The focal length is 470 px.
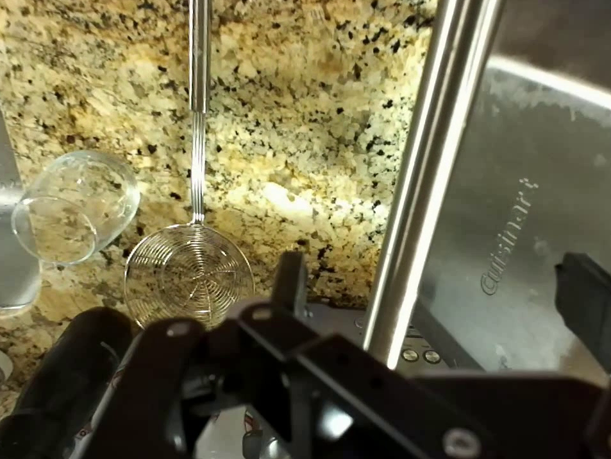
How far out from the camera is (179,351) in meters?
0.102

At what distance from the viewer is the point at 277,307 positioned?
0.119 metres

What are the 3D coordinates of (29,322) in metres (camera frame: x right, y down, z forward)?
(-0.342, 0.116, 0.619)

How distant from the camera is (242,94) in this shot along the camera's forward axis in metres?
0.449

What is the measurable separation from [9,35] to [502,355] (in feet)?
1.587

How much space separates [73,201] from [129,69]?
137 millimetres

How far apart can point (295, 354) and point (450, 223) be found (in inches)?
9.52

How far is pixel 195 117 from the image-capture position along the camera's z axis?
460 mm

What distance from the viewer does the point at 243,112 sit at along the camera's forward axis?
0.459 metres

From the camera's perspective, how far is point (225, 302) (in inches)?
22.33

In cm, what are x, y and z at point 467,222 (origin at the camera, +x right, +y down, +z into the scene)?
(10.5, -0.5, 29.9)

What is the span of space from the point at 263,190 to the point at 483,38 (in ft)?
1.231

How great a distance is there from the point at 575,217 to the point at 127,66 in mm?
395

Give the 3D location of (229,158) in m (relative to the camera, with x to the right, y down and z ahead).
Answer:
(-0.076, -0.072, 0.484)

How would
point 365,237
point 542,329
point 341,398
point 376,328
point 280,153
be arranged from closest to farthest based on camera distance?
point 341,398, point 376,328, point 542,329, point 280,153, point 365,237

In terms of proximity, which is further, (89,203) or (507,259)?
(89,203)

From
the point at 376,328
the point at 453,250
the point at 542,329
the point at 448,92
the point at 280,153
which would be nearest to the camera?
the point at 448,92

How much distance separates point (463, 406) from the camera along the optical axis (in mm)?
85

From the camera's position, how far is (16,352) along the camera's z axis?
648mm

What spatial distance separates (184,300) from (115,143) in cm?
19.9

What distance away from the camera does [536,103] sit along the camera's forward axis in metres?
0.245

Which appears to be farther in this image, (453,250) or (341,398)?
(453,250)

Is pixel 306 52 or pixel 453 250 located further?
pixel 306 52
